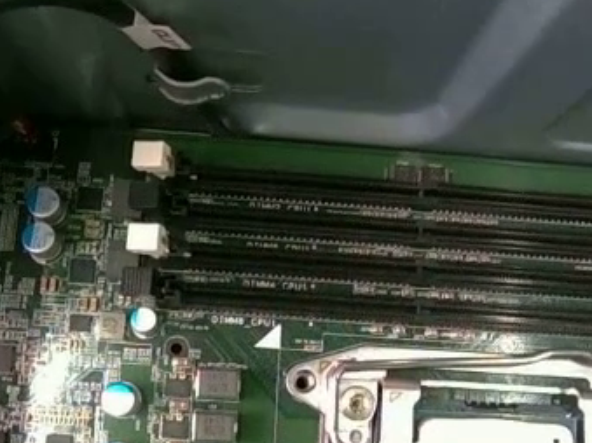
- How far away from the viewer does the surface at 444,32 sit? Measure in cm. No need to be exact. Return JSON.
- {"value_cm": 14}
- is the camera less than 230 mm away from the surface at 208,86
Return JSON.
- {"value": true}
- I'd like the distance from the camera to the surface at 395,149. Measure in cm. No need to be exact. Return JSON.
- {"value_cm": 19}
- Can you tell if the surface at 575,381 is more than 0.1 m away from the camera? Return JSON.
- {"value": true}
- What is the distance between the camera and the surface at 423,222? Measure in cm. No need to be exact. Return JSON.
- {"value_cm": 18}
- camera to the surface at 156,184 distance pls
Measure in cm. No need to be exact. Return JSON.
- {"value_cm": 16}
